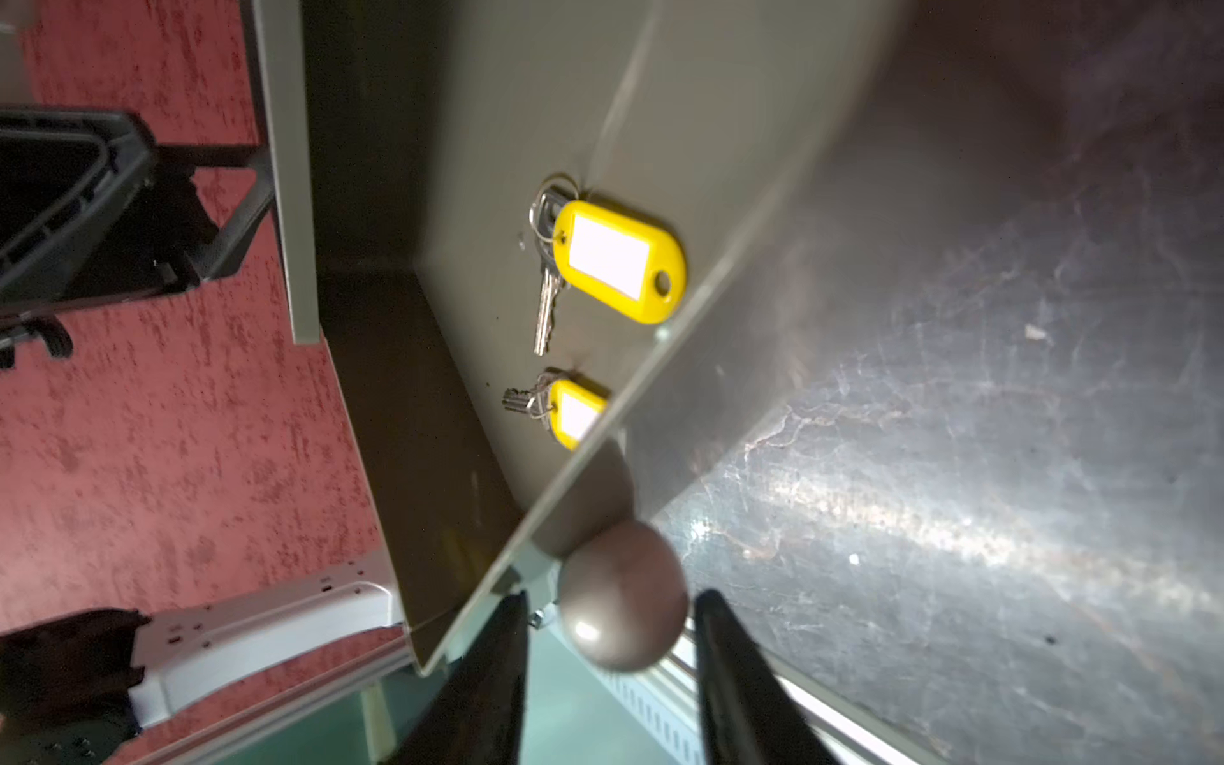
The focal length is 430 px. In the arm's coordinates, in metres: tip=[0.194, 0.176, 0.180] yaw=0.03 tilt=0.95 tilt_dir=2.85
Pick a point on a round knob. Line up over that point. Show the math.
Round knob: at (623, 597)
Spot straight below the gripper: (912, 446)
Offset right in the image ≈ 0.011 m (measured parallel to the ground, though from here the point appears left of the landing spot)
Offset up in the image ≈ 0.014 m (measured parallel to the ground, though from here the point appears below the landing spot)
Image right, in the arm's axes = (cos(yaw), sin(yaw)) = (cos(0.03), sin(0.03)) = (1.000, 0.030)
Image up, in the arm's axes = (-sin(yaw), cos(yaw)) = (-0.030, 1.000)
Move = offset right × image right + offset up × image up = 0.011 × (1.000, 0.030) + 0.014 × (-0.030, 1.000) = (0.011, 0.014) m
Target = tip + move = (0.194, 0.176) + (0.011, 0.014) = (0.205, 0.190) m
Length of the move = √(0.011² + 0.014²) = 0.018 m
Lined up before the move (within 0.02 m)? 0.018 < 0.02, so yes
